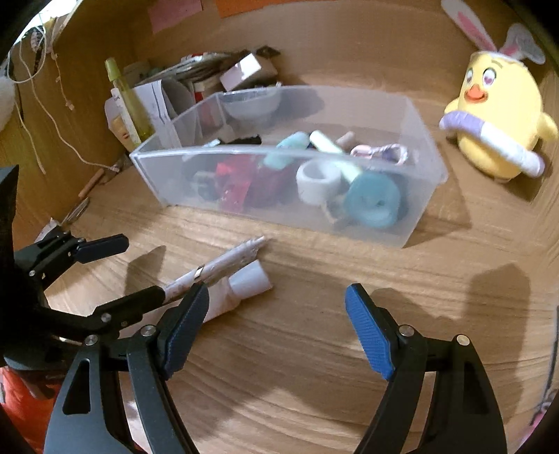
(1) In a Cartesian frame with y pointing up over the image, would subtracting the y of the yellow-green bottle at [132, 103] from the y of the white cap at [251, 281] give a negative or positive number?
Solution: negative
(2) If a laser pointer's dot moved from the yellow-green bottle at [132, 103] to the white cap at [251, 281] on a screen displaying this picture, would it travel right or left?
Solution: right
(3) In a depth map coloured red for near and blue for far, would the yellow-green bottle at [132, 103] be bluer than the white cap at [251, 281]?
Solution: yes
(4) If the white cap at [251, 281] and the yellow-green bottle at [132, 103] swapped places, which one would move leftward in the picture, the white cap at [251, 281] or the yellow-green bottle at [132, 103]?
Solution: the white cap
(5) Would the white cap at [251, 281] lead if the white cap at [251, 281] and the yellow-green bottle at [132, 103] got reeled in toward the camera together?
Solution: yes
